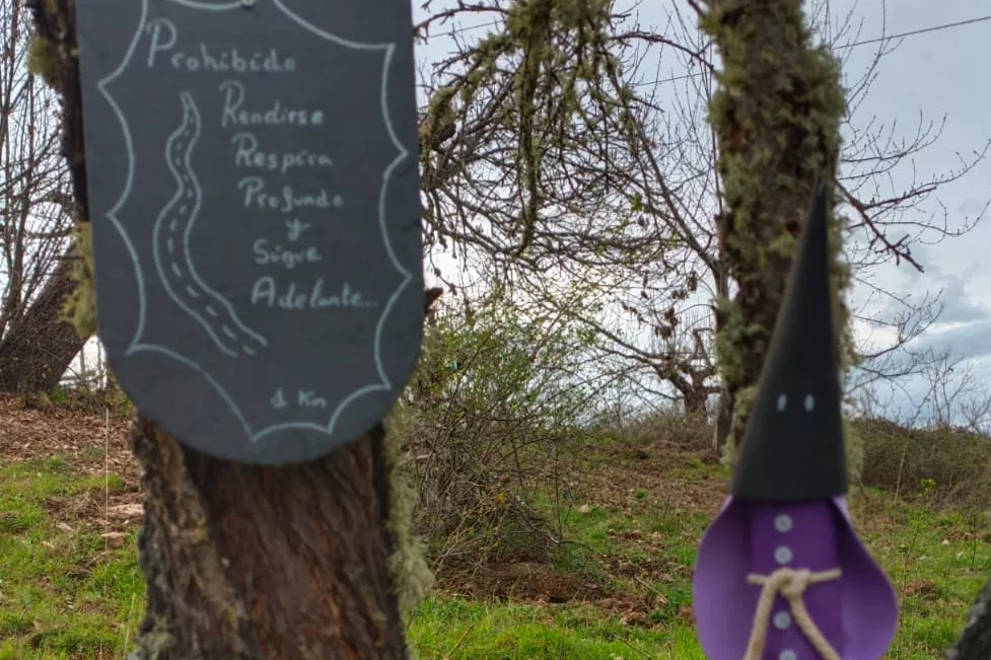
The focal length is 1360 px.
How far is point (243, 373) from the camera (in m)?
0.675
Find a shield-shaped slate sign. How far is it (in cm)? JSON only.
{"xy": [252, 205], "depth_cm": 67.2}
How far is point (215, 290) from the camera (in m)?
0.671
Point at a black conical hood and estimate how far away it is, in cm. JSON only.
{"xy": [797, 387], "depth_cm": 68.0}
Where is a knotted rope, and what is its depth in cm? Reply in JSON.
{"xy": [810, 631], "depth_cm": 70.4}
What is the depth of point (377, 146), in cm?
68.9
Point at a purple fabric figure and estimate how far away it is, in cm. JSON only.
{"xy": [795, 531], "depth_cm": 71.4}
